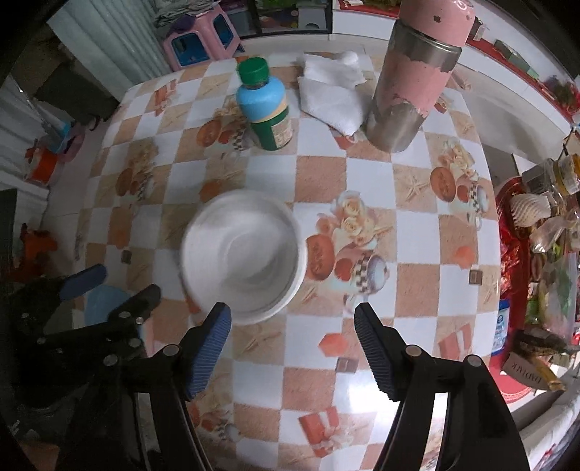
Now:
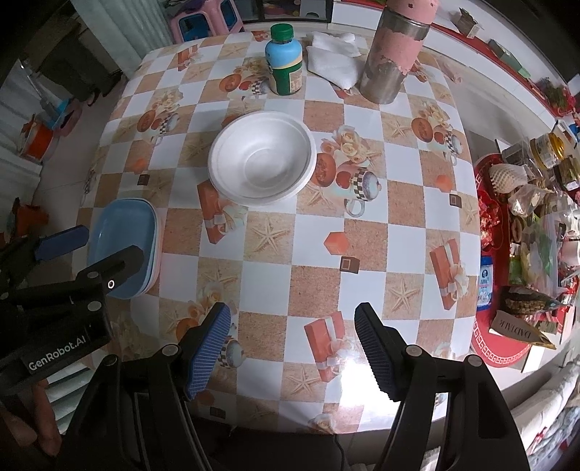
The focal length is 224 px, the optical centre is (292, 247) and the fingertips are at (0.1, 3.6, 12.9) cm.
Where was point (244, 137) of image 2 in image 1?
[221, 221]
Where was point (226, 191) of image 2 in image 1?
[200, 299]
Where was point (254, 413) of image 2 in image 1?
out of view
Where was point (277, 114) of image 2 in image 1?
[256, 194]
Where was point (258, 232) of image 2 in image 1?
[247, 332]
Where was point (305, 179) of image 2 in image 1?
[296, 285]
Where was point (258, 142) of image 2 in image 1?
[238, 226]
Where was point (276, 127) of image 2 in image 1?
[256, 210]
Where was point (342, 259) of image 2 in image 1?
[338, 361]
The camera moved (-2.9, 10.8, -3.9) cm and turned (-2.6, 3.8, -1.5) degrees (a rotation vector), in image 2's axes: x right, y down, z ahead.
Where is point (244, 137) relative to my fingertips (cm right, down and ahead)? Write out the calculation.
Same point in image 1: (221, 221)
Lens distortion: too large to triangulate
Depth ~ 27.0 cm
Right of the camera ~ -6.4 cm
Down from the camera ~ -14.8 cm
Offset = (right, down, depth) - fingertips = (-6.4, -14.8, 27.0) - (0.1, 3.6, 12.9) = (-6.5, -18.4, 14.1) cm
Between the fingers? no
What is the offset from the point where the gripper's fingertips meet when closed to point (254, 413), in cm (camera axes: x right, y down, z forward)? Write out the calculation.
Same point in image 1: out of view, so can't triangulate
Depth ~ 26.2 cm
Right of the camera ~ -5.7 cm
Down from the camera ~ 24.6 cm
Offset = (right, down, depth) - fingertips = (-5.7, 24.6, 26.2) - (0.1, 3.6, 12.9) = (-5.8, 21.0, 13.3) cm
Between the fingers? no
